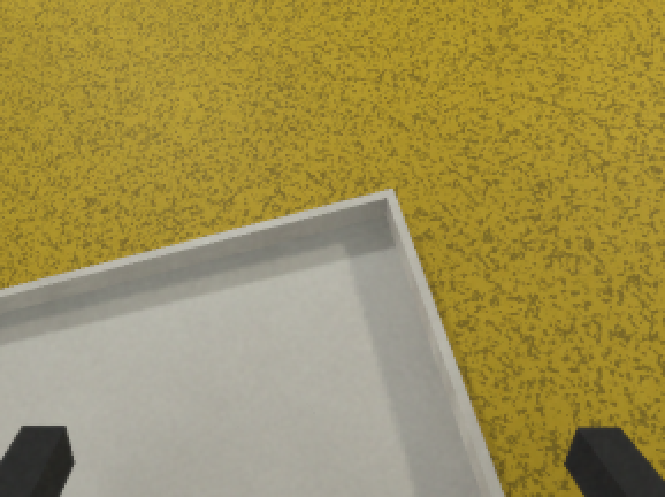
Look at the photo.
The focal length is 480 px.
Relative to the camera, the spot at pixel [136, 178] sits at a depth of 0.188 m.
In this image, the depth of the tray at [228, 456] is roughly 0.142 m.
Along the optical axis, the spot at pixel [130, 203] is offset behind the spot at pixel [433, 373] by 0.035 m.
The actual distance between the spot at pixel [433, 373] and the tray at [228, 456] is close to 0.065 m.
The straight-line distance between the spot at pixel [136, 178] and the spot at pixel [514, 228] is 0.143 m.
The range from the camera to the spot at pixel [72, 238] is 0.178 m.
